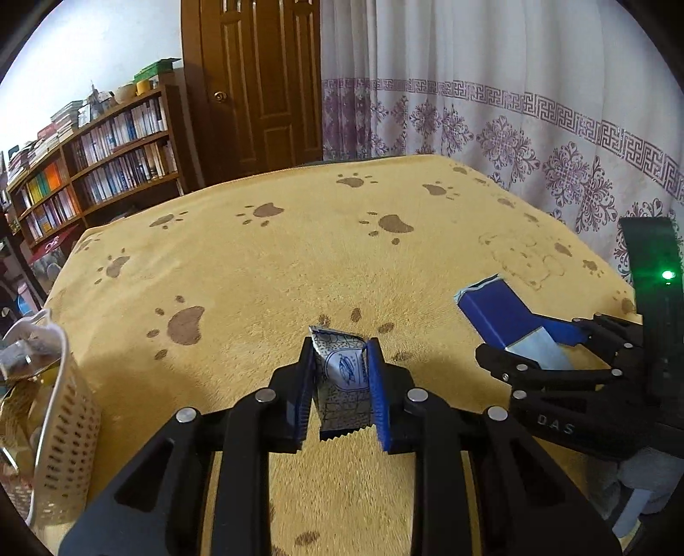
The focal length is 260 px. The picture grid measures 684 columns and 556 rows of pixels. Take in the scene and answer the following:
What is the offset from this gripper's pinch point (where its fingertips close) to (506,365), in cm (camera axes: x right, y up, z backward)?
(10.3, -1.7, -0.2)

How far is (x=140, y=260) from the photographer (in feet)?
0.846

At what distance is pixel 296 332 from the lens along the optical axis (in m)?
0.194

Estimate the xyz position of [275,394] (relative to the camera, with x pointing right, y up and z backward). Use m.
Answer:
(-0.020, -0.036, -0.075)

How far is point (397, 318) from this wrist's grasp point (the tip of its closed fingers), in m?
0.085

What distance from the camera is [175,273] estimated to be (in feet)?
0.800

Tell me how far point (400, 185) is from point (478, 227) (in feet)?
0.483

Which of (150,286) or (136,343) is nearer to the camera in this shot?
(136,343)

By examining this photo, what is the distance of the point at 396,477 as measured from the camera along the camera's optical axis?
0.116 metres

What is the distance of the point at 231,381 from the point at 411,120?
914mm

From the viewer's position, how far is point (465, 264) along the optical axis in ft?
0.815

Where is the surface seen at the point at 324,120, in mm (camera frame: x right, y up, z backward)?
(-83, 864, -1236)

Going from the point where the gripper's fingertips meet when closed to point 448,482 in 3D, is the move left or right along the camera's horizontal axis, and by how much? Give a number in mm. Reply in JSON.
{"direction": "right", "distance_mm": 24}

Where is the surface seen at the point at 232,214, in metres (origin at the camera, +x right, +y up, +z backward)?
(-0.146, 0.090, -0.332)

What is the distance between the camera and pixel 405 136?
0.832 m

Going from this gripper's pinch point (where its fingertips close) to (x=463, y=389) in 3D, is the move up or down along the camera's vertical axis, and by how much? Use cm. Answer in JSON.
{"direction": "down", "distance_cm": 3.9}

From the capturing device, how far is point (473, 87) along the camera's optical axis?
44.2 centimetres

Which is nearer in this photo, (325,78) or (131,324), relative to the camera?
(131,324)

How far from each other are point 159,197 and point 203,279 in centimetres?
159.5

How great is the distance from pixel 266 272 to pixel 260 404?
0.612 ft

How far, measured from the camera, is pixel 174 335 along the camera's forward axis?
188 mm

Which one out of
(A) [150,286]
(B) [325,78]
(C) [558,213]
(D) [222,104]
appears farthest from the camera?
(D) [222,104]

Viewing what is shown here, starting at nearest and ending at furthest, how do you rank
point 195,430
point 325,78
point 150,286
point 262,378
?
point 195,430, point 262,378, point 150,286, point 325,78

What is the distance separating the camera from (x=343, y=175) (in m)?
0.420

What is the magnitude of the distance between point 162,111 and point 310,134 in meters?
0.924

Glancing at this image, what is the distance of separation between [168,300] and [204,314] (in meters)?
0.051

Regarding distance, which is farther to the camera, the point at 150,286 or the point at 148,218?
the point at 148,218
